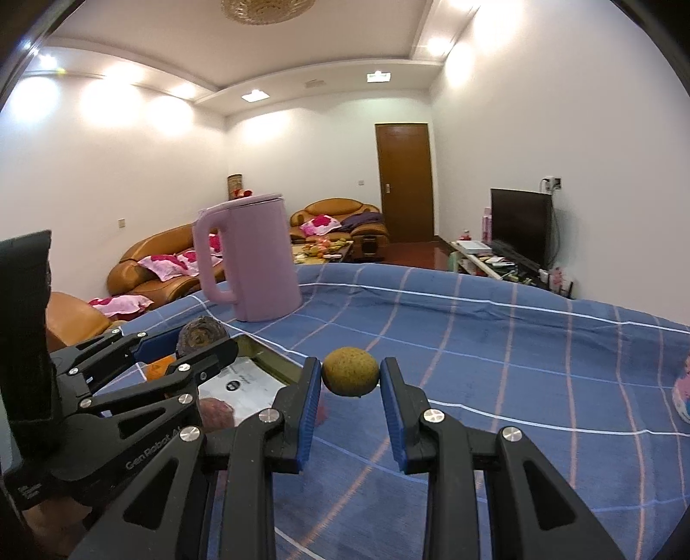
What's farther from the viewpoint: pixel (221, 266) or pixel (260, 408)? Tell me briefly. Farther: pixel (221, 266)
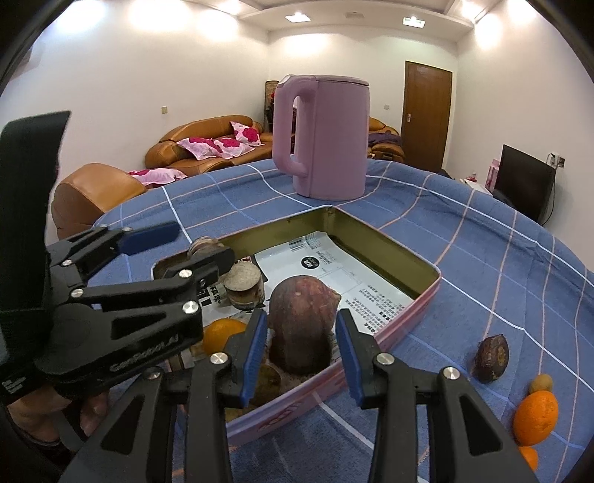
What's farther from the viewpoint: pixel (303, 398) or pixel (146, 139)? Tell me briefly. Farther: pixel (146, 139)
